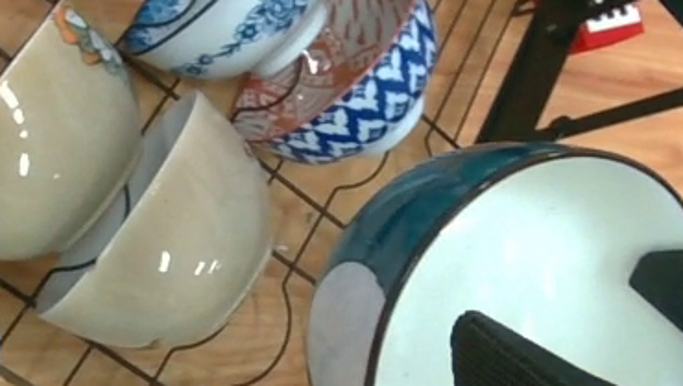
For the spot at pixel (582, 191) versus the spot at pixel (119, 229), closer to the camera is the spot at pixel (582, 191).
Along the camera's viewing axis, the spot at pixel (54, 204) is 27.9 cm out.
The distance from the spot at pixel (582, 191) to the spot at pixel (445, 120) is 31.2 cm.
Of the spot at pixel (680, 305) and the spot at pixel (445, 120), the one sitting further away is the spot at pixel (445, 120).
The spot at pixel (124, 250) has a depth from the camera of 27.8 cm.
